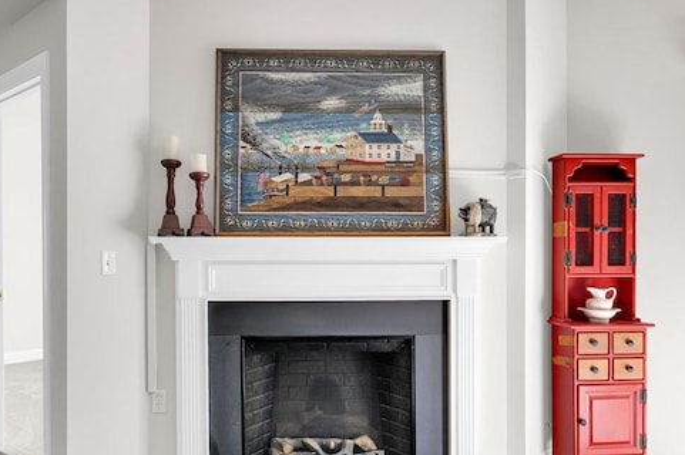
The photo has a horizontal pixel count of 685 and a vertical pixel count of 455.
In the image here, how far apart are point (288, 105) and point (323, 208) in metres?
0.56

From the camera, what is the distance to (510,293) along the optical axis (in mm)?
2913

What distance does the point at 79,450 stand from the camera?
7.97 feet

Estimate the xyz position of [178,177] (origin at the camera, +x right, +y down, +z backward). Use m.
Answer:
(-0.84, -0.26, -2.77)

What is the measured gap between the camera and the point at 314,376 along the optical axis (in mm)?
2949

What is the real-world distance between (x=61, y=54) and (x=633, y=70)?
9.66 feet

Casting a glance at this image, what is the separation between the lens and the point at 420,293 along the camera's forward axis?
9.20 feet

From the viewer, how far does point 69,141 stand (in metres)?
2.48

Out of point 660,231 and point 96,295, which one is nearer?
point 96,295

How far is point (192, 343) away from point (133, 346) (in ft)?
0.98

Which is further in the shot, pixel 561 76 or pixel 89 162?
pixel 561 76

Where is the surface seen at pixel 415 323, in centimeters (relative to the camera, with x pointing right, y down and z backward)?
(37, 50, -283)

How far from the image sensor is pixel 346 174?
2840 mm

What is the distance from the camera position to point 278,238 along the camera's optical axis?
8.74 feet

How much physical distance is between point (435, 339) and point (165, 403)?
1422 millimetres

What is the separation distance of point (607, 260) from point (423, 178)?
1.06m

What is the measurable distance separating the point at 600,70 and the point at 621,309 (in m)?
1.33

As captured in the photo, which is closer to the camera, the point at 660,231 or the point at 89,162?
the point at 89,162

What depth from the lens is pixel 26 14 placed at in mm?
2781

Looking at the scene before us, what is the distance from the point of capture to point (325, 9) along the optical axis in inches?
114

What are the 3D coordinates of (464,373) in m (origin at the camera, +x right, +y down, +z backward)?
(0.62, 0.75, -2.80)
